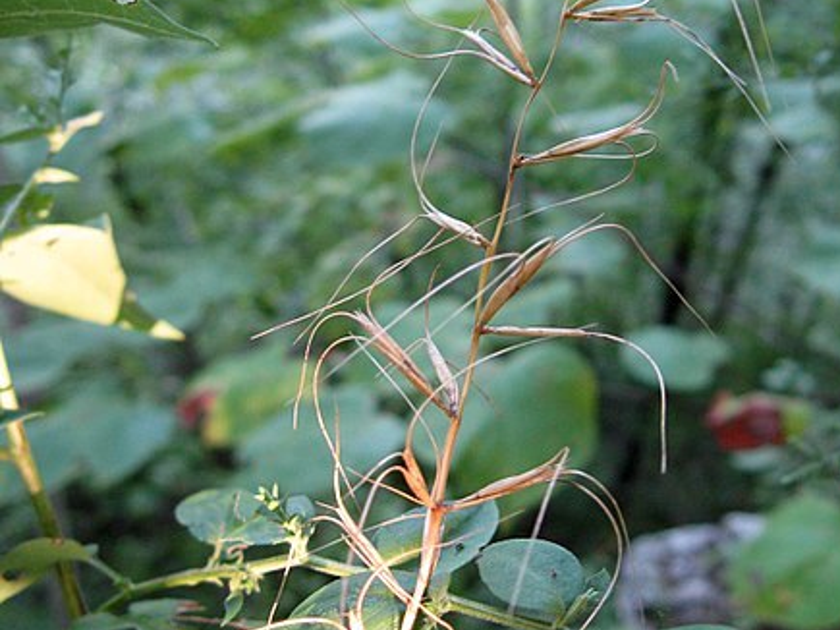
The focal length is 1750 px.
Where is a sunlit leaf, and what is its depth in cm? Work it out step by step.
Pixel: (356, 598)
Opposite edges: (290, 617), (412, 588)
Size in pixels = √((412 - 290)² + (617 - 588)²) = 125 px
Physical size ≈ 2.2 cm
Distance from the camera = focal length × physical size / size in pixels = 1750 × 2.2 / 125 = 30.8 cm
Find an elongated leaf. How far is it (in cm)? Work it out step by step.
Pixel: (533, 576)
Opposite edges: (479, 559), (582, 592)
Size in pixels = √((582 - 479)² + (592 - 559)²) = 108 px
Physical size ≈ 1.9 cm
Distance from the camera = focal length × physical size / size in pixels = 1750 × 1.9 / 108 = 30.8 cm
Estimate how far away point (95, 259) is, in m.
0.387
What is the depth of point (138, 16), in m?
0.319
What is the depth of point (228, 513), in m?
0.355
